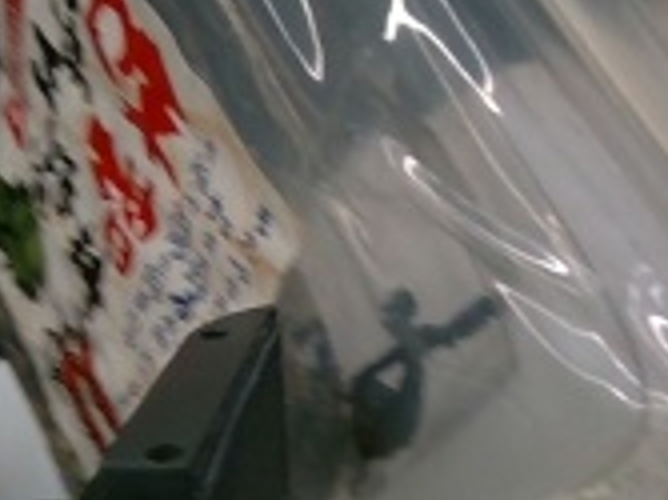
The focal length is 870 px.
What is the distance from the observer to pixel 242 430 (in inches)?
3.26

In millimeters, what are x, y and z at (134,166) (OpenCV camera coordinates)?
(-36, -15, 163)

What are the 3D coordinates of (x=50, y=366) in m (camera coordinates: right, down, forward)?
(-0.063, 0.026, 0.200)

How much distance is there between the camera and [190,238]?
153 mm

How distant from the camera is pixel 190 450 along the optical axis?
0.243 feet

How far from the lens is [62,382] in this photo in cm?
19.7

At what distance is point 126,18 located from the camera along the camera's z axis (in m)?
0.156

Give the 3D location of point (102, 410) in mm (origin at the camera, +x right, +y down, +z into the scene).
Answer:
(-48, 34, 185)

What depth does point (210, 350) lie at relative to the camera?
9.5 centimetres

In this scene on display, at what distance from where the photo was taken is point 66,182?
0.182 meters

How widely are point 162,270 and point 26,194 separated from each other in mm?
52

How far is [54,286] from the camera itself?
0.193 metres

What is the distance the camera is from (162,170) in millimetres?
157
